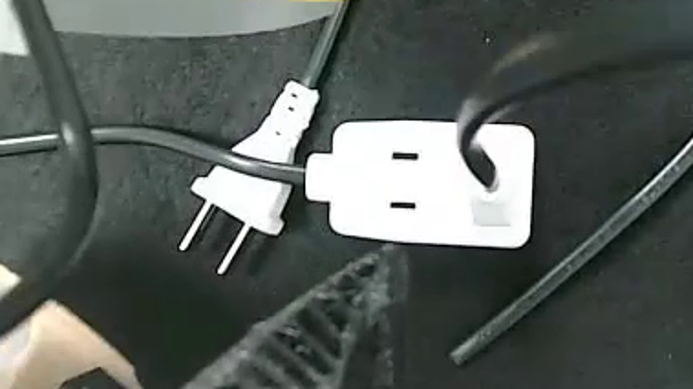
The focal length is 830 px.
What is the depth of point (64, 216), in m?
0.231
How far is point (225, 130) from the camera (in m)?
0.226
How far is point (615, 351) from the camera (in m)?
0.214
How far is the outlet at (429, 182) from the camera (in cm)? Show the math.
True span ≈ 5.7 cm
Opposite edges: (305, 176), (532, 188)
Span in pixels = √((532 - 305)² + (188 - 176)²) = 227 px
Distance from the camera = focal length · true span / span in pixels = 830 · 5.7 / 227 = 20.8 cm
